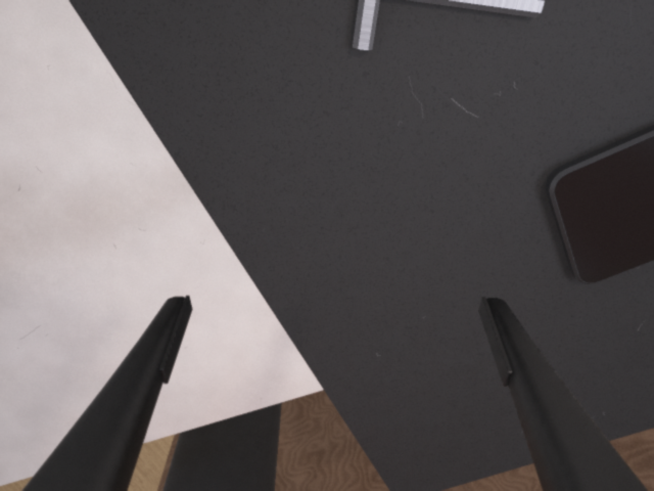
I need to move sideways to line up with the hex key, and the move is 70 mm to the right.
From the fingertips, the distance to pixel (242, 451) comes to 310 mm.
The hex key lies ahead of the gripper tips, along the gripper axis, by 134 mm.
